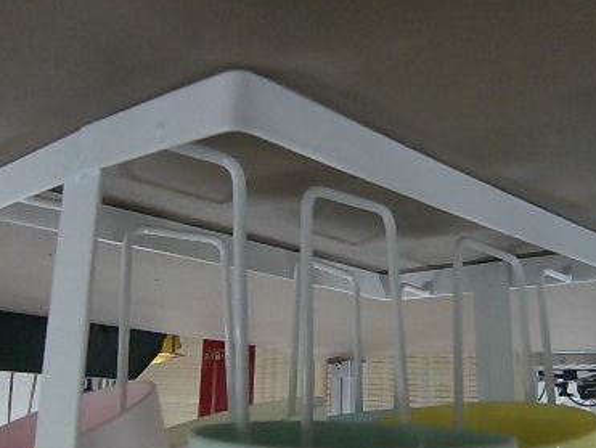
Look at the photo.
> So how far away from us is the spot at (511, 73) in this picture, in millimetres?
168 mm or so.
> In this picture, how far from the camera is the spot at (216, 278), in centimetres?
Its depth is about 44.3 cm.
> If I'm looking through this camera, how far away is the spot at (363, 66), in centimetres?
The camera is 16.7 cm from the spot at (363, 66).
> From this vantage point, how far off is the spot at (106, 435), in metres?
Looks like 0.217 m.
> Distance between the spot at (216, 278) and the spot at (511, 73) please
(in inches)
Estimated: 11.7 in.
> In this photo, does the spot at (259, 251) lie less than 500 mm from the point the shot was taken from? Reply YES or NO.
YES.
